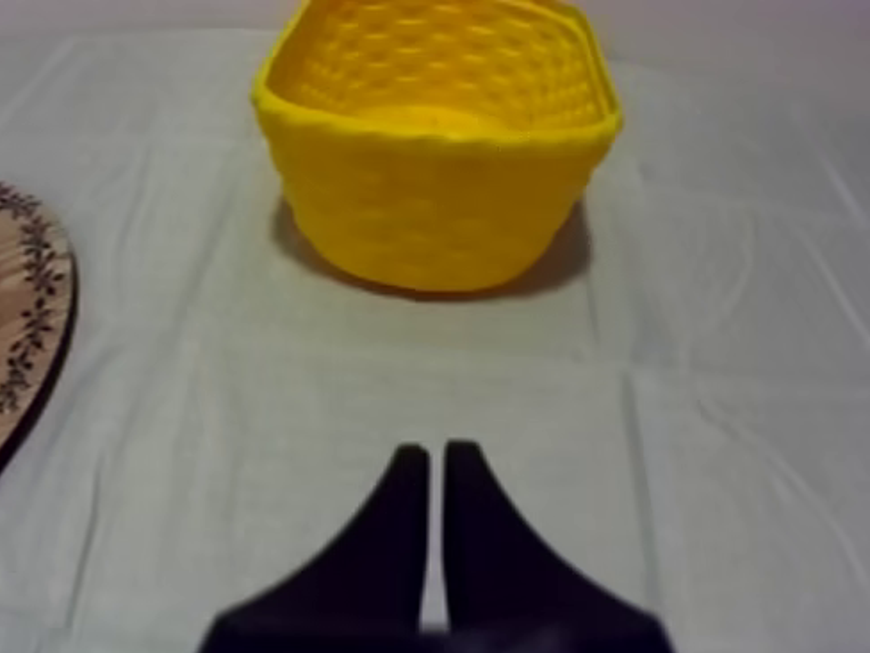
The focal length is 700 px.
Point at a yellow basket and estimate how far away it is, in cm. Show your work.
Pixel: (421, 182)
Edge pixels: (270, 145), (608, 145)
Span in pixels = 608 - 270 = 338 px
Real span ~ 15.6 cm
Distance = focal length * real span / span in pixels = 700 * 15.6 / 338 = 32.3 cm
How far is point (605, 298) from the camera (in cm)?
38.3
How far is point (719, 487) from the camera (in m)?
0.31
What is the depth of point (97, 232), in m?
0.37
